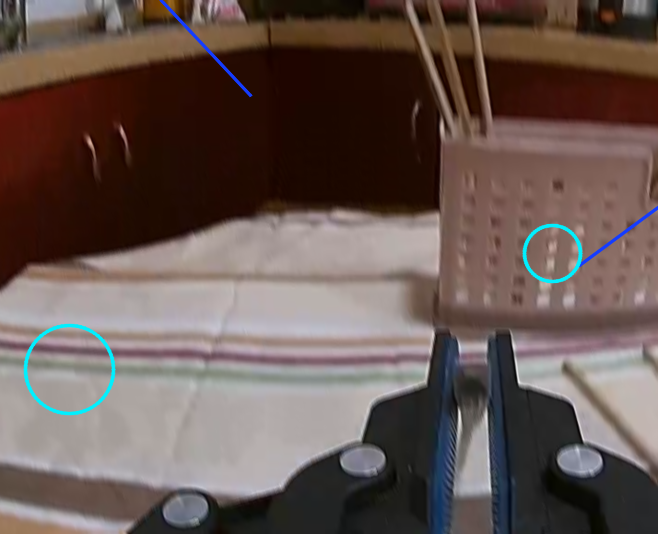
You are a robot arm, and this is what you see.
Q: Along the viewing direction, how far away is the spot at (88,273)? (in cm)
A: ~51.4 cm
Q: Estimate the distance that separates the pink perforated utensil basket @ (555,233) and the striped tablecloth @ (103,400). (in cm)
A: ~32.0 cm
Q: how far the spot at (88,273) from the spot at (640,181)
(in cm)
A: ~47.8 cm
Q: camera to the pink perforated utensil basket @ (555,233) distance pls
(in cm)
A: ~35.2 cm
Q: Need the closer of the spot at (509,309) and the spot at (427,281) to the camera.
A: the spot at (509,309)
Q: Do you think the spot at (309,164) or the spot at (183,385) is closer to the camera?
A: the spot at (183,385)
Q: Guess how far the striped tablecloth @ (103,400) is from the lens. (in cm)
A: ~35.1 cm
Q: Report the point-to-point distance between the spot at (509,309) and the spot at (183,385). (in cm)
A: ~23.0 cm
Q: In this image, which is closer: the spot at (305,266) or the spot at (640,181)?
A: the spot at (640,181)
